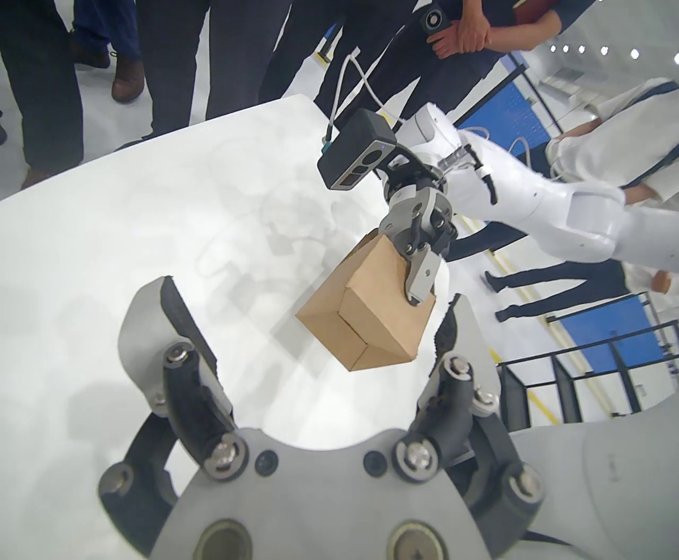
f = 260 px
Please determine how far apart the surface at (154, 443) and the surface at (227, 213) are. Report lengths in meters. Digits only. -> 0.295
Tell which is farther away: the surface at (300, 150) or the surface at (72, 523). -> surface at (300, 150)
Camera-wise, the surface at (154, 443) or the surface at (227, 213), which is closer? -> surface at (154, 443)
I'd like the distance from the camera to the surface at (418, 458). Report lengths in meters. Digits only. -> 0.055
How far does the surface at (442, 185) lie from the point of view of this shot, in meters? Digits only. -> 0.273
Depth of the surface at (251, 298) from the viewer, in meters? Digits only. -> 0.294
Distance, the surface at (72, 523) to the surface at (418, 458), in meters? Digits only. -> 0.233
